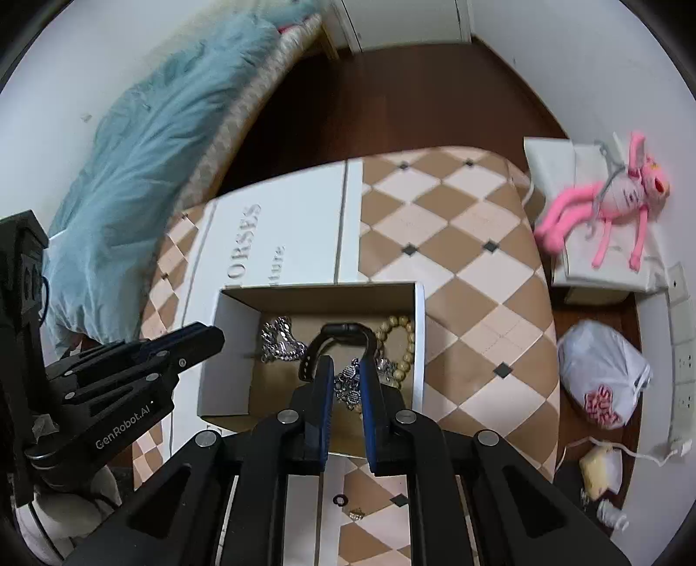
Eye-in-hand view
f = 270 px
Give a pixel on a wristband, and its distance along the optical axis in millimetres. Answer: (343, 330), 217 mm
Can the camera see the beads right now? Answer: Yes.
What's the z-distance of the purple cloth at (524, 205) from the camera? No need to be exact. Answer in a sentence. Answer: I can't tell, because I don't see any purple cloth.
